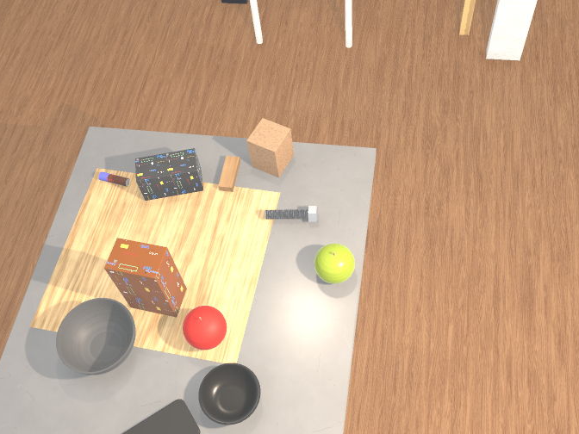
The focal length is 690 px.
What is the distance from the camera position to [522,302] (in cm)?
223.6

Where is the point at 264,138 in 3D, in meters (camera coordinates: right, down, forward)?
(-0.051, -0.158, 1.377)

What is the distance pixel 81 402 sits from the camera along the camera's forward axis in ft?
4.00

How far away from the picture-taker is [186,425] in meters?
1.17

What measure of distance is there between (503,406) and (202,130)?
148.2cm

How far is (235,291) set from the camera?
130.7cm

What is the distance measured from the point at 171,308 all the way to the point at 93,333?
0.16m

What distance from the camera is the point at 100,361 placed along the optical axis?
1250 millimetres

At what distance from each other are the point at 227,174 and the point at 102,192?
0.27 meters

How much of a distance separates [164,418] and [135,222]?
41.6 cm

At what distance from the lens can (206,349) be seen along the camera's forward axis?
1.22m

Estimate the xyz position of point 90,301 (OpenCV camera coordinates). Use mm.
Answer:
(-366, 156, 1255)

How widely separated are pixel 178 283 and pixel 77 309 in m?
0.19

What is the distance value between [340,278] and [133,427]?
0.45m

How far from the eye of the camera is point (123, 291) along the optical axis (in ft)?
4.06

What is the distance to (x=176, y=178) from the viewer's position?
1382 millimetres

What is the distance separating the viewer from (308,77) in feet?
9.21

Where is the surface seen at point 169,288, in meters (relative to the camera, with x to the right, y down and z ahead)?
(-0.214, 0.127, 1.221)
